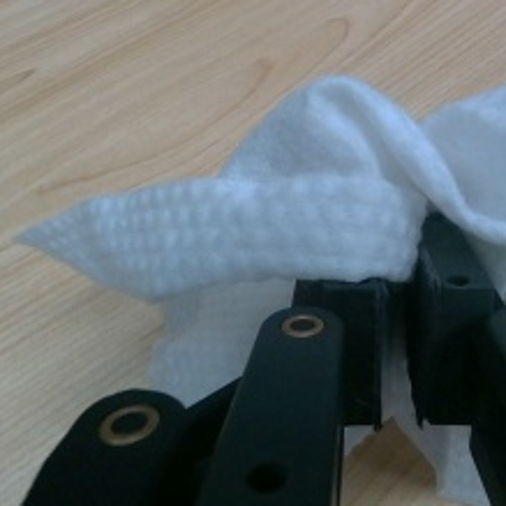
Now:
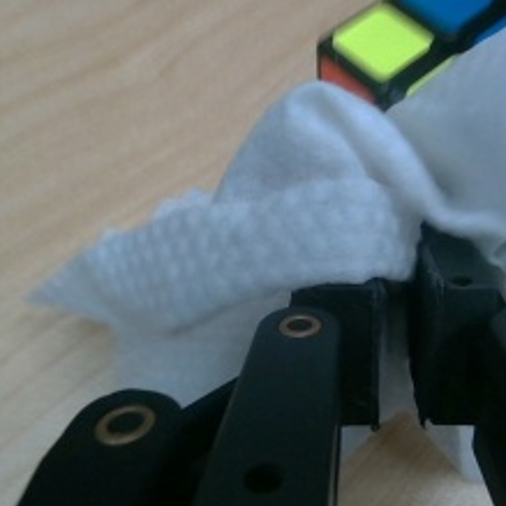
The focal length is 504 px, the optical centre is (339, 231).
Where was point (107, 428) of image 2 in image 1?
on the gripper
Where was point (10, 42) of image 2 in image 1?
[99, 155]
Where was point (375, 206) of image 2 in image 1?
moved
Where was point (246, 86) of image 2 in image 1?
hidden
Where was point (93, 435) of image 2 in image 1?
on the gripper
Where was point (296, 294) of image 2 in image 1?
on the gripper
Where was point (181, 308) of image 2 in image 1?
moved
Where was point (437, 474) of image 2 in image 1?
out of view
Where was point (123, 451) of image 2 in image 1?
on the gripper
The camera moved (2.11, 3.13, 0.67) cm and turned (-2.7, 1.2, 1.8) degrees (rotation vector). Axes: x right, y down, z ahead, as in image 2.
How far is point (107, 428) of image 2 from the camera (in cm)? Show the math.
Same point in image 1: it moves with the camera, so can't triangulate
Depth by eye ≈ 5.3 cm
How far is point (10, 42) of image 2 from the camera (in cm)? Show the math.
Same point in image 1: (99, 155)
Lens distortion: small
Corrected for the turn = (99, 155) rotated by (2.7, -1.2, -1.8) degrees = (81, 138)
Shift in y = 138 - 42 = 96 px
Pixels from centre = 138 - 231 = -93 px
Depth = (focal length * move down - pixels from centre * move ahead) / shift = (504 * 3.13 - (-93) * 0.67) / 96 = (1577.52 - (-62.31)) / 96 = 1639.83 / 96 = 17.1 cm
